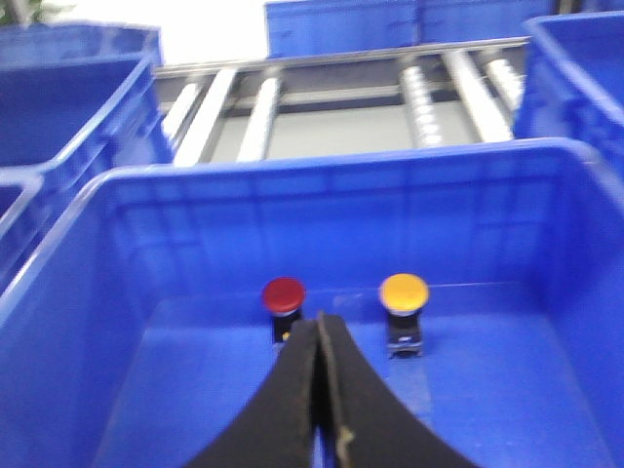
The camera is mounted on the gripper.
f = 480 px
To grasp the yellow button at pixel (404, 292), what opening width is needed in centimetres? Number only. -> 4.0
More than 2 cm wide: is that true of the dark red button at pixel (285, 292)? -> yes
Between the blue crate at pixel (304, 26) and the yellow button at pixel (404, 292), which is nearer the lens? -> yellow button
